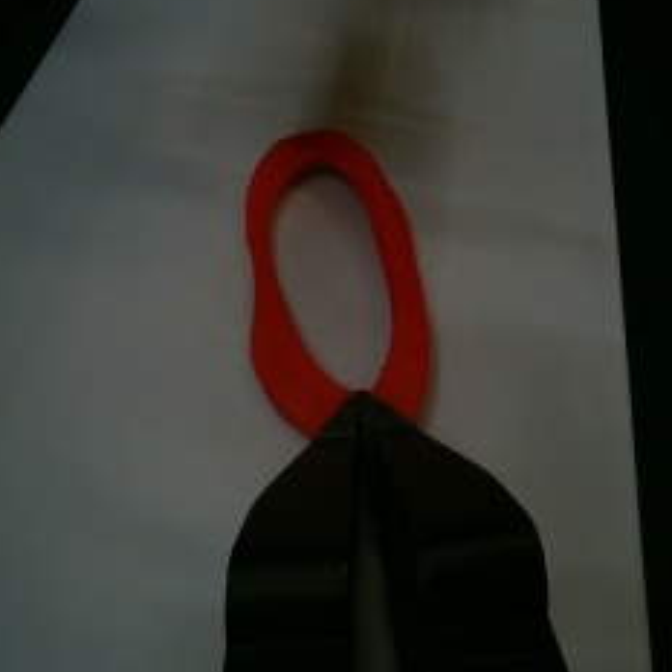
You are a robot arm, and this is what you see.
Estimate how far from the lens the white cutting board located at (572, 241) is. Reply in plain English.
Its depth is about 176 millimetres.
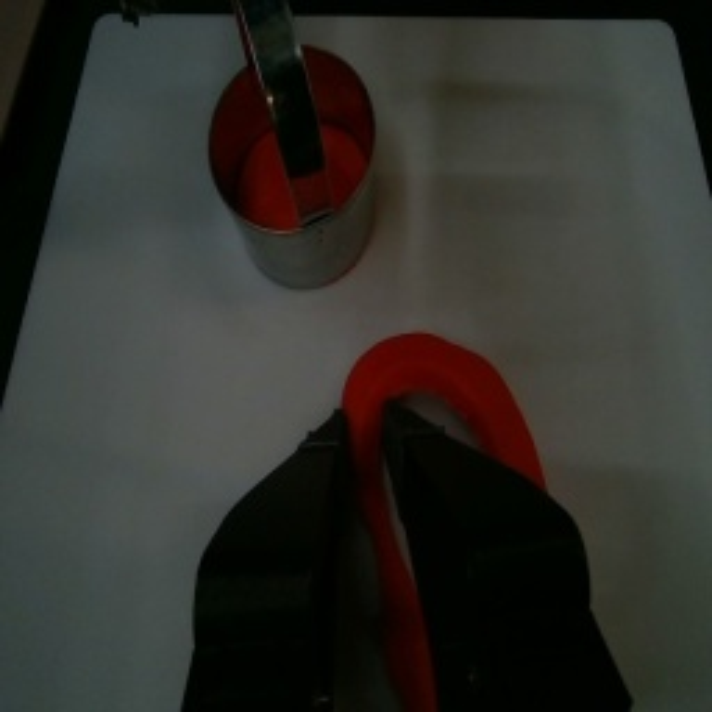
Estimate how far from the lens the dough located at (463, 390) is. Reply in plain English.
Its depth is about 142 millimetres.
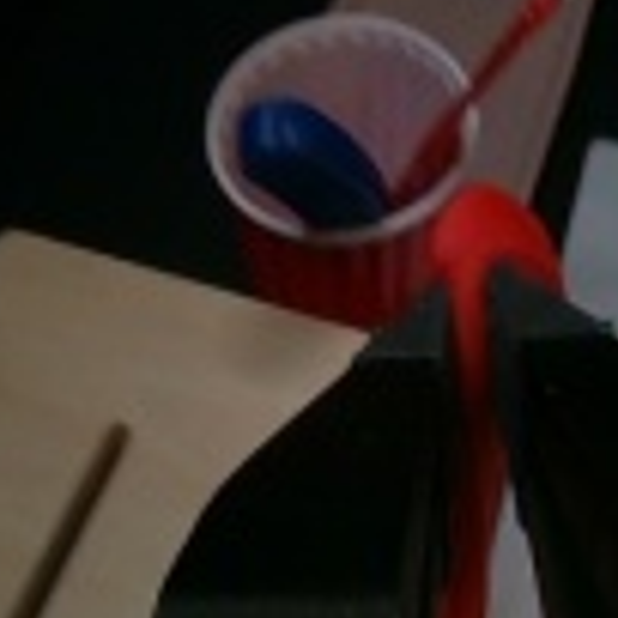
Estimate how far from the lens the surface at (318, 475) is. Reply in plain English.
Its depth is about 91 millimetres.
